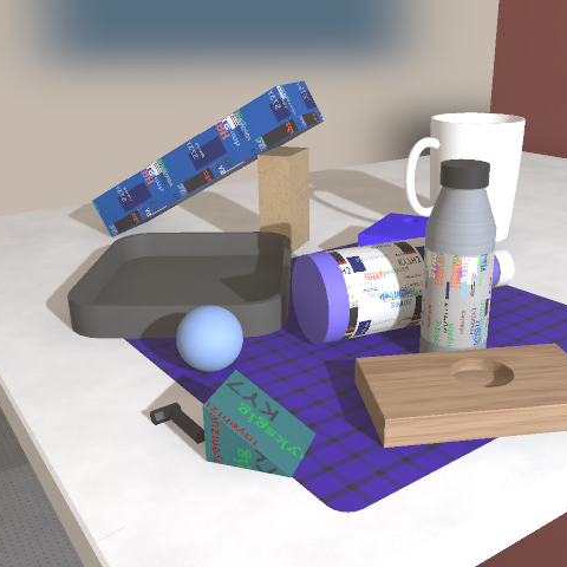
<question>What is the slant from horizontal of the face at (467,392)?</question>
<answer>Approx. 0°</answer>
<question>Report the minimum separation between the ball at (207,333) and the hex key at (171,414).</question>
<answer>Approx. 4 cm</answer>
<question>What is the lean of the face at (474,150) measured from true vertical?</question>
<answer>Approx. 2°</answer>
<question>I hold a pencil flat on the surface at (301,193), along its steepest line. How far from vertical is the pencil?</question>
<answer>Approx. 0°</answer>
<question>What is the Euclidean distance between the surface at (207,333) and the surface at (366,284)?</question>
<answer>Approx. 11 cm</answer>
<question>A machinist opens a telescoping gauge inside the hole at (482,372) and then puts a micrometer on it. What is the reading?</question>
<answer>Approx. 4 cm</answer>
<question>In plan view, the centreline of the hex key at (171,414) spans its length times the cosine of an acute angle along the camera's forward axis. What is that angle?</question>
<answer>Approx. 35°</answer>
